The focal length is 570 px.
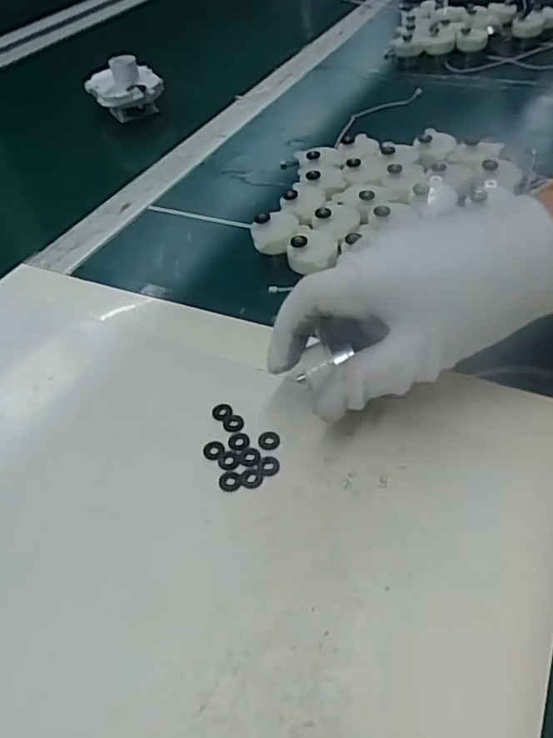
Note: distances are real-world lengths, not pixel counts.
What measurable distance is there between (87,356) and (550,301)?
0.832ft

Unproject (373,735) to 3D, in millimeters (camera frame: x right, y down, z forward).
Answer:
(33, 123, 190)

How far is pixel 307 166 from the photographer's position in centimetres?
43.1

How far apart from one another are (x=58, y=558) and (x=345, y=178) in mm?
307

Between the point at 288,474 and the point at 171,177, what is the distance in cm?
31.6

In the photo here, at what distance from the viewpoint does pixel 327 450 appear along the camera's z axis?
0.905ft

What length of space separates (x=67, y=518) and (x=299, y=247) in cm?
20.3

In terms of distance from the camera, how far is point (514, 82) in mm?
563

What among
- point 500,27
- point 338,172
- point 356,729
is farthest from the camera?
point 500,27

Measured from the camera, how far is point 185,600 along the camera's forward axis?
22.9cm

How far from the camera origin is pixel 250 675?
0.209 metres

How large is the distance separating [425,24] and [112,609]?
0.660m

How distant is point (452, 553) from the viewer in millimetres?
234

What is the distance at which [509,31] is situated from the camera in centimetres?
61.2

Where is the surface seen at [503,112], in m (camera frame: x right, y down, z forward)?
(0.207, -0.234, 0.518)

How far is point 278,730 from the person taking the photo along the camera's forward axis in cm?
19.5

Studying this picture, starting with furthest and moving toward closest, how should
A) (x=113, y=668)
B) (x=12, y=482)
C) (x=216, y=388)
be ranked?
(x=216, y=388)
(x=12, y=482)
(x=113, y=668)

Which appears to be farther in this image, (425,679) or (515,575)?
(515,575)

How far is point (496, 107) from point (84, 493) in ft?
1.613

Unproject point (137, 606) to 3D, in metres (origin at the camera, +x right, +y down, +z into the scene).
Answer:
(-0.056, 0.096, 0.229)

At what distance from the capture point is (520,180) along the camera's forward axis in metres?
0.386

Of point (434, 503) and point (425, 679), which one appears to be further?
point (434, 503)

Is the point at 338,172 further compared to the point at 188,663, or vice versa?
the point at 338,172
